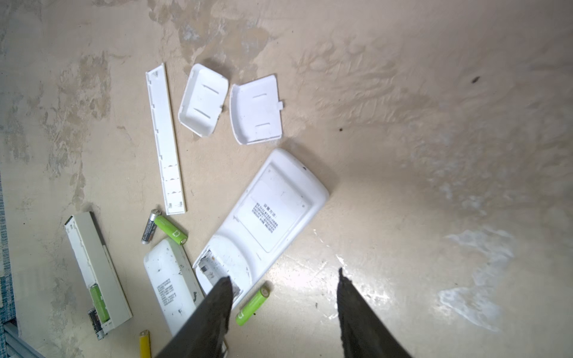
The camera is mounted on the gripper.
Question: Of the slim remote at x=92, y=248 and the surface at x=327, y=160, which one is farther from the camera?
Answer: the slim remote at x=92, y=248

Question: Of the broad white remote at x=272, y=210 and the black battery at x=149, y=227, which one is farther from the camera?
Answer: the black battery

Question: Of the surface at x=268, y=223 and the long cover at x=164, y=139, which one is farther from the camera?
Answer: the long cover at x=164, y=139

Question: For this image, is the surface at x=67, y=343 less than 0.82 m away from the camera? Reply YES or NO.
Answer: YES

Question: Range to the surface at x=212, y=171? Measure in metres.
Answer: 0.200 m

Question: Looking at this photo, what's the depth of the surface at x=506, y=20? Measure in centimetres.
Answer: 11.2 cm

